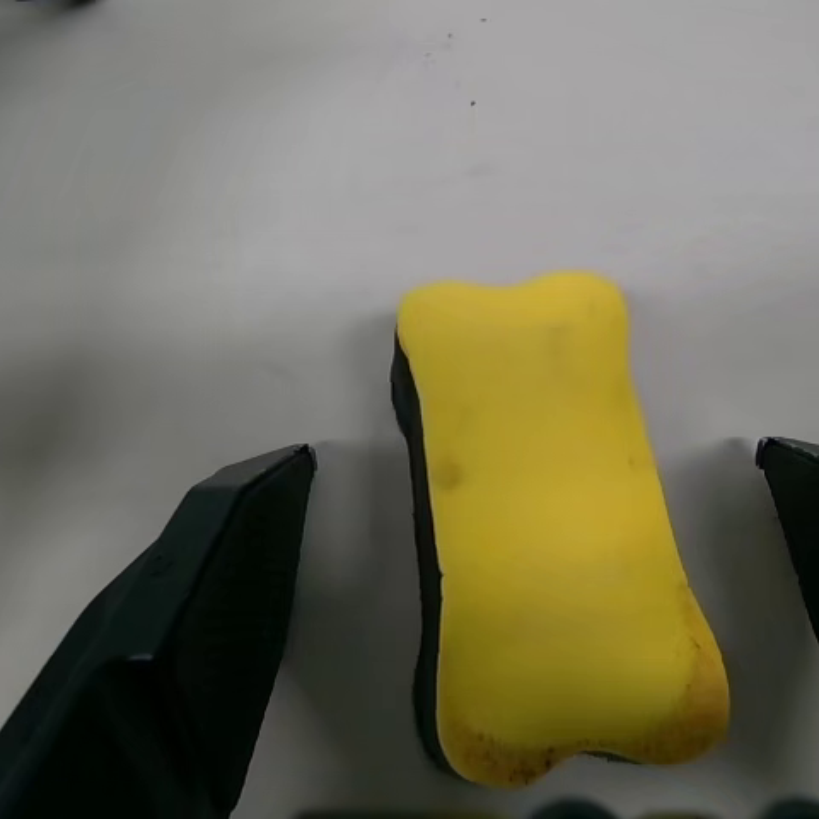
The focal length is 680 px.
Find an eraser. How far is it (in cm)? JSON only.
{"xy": [546, 514], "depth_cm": 8.6}
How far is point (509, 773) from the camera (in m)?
0.074
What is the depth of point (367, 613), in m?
0.097
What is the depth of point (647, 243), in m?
0.129
